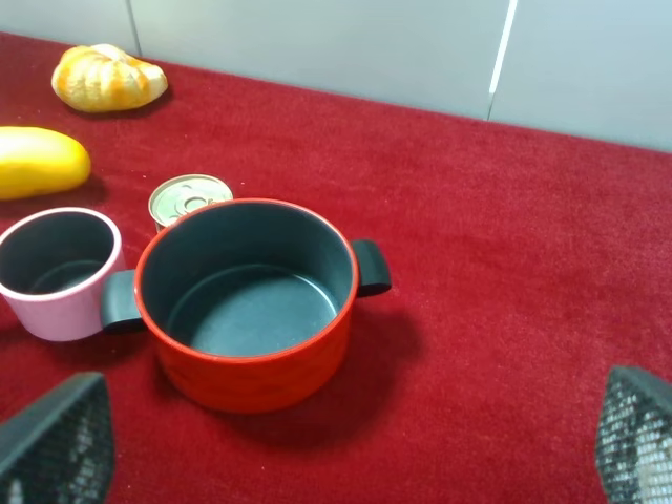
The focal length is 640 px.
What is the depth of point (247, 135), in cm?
63.2
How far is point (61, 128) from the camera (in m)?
0.626
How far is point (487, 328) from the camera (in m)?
0.479
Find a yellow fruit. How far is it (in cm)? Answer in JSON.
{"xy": [43, 162], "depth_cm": 53.0}
